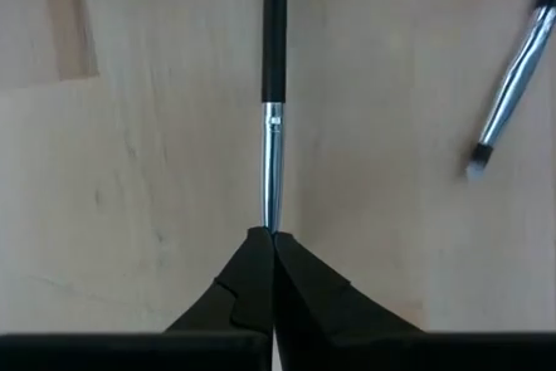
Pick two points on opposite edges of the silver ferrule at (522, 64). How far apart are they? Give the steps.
Real size ≈ 4.1 cm
Edge pixels: (485, 144), (550, 7)
Apparent size = sqrt((550 - 485)^2 + (144 - 7)^2) = 152 px
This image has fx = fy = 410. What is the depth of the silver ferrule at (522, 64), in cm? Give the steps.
Distance from the camera = focal length * real size / apparent size = 410 * 4.1 / 152 = 11.1 cm
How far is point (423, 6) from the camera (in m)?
0.12
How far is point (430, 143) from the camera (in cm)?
12.0
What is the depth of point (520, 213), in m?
0.12
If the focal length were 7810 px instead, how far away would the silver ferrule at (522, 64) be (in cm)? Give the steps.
Distance from the camera = focal length * real size / apparent size = 7810 * 4.1 / 152 = 210.7 cm
